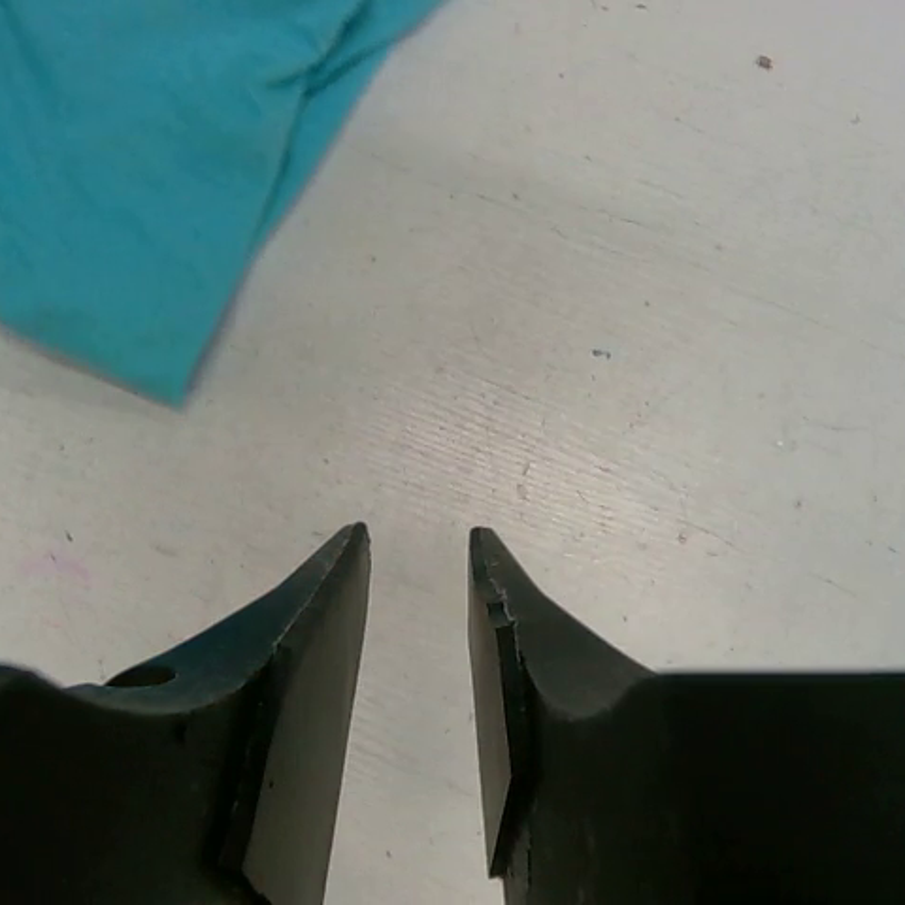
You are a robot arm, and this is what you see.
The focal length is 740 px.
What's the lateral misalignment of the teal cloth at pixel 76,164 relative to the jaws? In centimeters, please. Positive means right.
-13.7
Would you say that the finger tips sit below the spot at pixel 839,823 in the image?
no
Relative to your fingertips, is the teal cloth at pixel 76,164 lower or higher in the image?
higher
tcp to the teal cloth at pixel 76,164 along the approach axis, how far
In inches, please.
7.2
